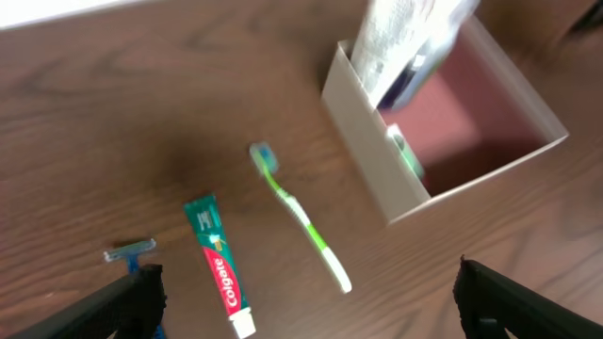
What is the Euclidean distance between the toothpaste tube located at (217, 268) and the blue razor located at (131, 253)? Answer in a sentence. distance from the toothpaste tube located at (217, 268) to the blue razor located at (131, 253) is roughly 90 mm
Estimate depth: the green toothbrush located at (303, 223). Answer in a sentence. Measured from the camera, the green toothbrush located at (303, 223) is 341 mm away.
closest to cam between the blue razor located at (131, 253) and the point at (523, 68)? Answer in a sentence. Of the blue razor located at (131, 253) and the point at (523, 68), the one in front from the camera's view is the blue razor located at (131, 253).
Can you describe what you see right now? A toothbrush, a small red and green tube and a blue razor lie on a dark wooden table, beside an open white box with a reddish interior that has some items in it.
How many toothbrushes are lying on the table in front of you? One
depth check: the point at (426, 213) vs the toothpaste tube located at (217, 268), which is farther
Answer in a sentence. Of the point at (426, 213) and the toothpaste tube located at (217, 268), the more distant from the viewpoint is the point at (426, 213).
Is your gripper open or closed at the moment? My gripper is open.
